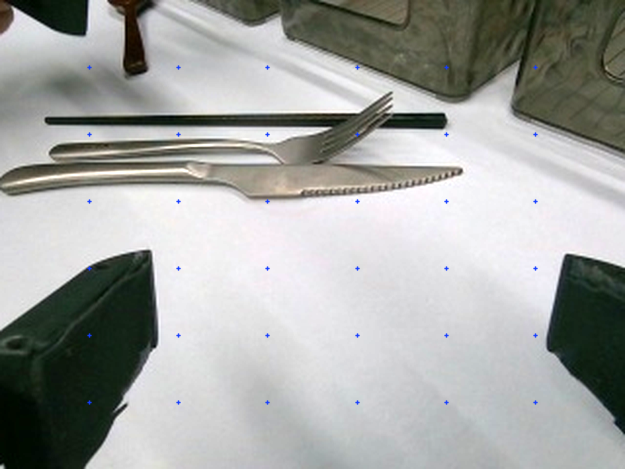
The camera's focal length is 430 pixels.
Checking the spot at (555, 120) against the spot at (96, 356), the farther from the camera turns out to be the spot at (555, 120).
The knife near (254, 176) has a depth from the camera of 19.8 cm.
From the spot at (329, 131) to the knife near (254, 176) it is 4.4 cm.
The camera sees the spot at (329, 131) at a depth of 21.0 cm.
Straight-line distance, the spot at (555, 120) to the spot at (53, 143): 26.9 cm.
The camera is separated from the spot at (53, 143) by 24.6 cm.
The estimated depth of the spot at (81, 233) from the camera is 19.3 cm.
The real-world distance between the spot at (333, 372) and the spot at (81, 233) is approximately 13.4 cm.
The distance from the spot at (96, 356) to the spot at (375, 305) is 10.1 cm.
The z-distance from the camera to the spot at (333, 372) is 13.6 cm.
